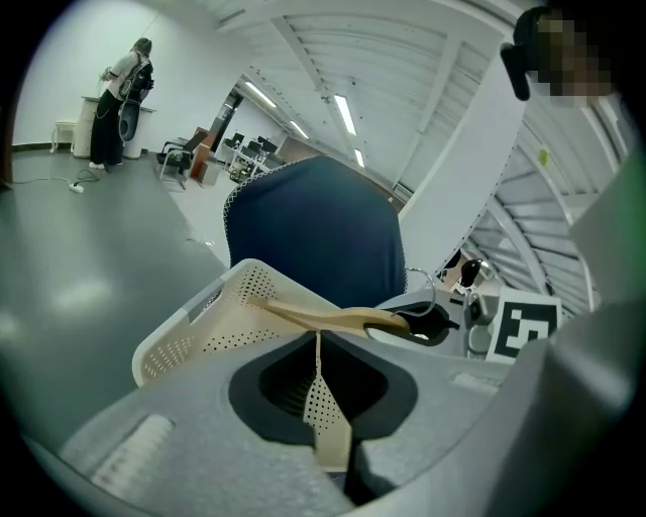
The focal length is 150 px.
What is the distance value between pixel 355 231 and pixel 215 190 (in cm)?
351.1

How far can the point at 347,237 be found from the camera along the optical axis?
0.345m

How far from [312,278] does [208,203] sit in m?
2.756

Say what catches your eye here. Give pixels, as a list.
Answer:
- person (122, 102)
- hanger (333, 318)

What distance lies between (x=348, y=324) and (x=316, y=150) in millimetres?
6179

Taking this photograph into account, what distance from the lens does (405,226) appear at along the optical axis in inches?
19.44

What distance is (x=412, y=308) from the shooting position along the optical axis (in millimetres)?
159

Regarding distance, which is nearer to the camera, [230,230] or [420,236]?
[230,230]

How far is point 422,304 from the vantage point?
15.4 centimetres

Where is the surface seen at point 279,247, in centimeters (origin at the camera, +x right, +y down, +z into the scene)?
(-8.7, -1.7, 31.4)

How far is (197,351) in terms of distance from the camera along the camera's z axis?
7.40 inches

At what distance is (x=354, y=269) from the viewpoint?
0.362 meters

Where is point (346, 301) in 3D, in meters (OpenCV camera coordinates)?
(0.068, 0.118, 0.383)

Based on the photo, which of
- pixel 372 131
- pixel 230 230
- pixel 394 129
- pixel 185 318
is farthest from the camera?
pixel 372 131

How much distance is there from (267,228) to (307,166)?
159 mm

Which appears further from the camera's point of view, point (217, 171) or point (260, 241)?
point (217, 171)

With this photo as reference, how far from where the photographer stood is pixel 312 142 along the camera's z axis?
4870mm

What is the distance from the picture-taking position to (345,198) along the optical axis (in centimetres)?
33.3
